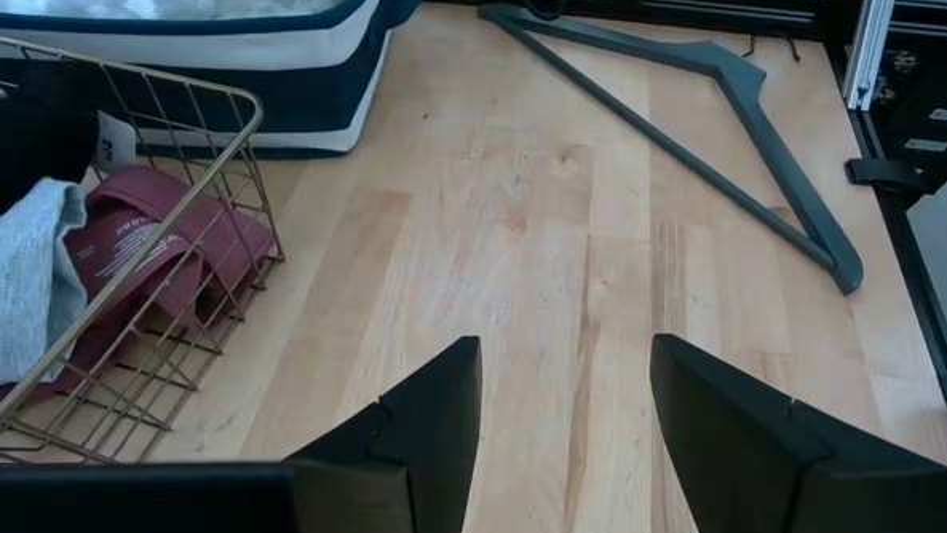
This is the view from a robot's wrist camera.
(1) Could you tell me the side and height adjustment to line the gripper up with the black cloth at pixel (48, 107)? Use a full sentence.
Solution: For the TCP to aim directly at the black cloth at pixel (48, 107), the required in-plane correction is 27.0 centimeters to the left and 3.9 centimeters up.
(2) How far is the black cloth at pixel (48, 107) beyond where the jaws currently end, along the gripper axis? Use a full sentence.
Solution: The black cloth at pixel (48, 107) lies ahead of the gripper tips, along the gripper axis, by 19.8 centimeters.
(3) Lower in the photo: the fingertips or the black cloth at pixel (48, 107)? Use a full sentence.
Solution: The fingertips are lower in the photo.
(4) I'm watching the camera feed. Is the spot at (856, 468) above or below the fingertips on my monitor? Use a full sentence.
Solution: In the shot, the spot at (856, 468) is below the fingertips.
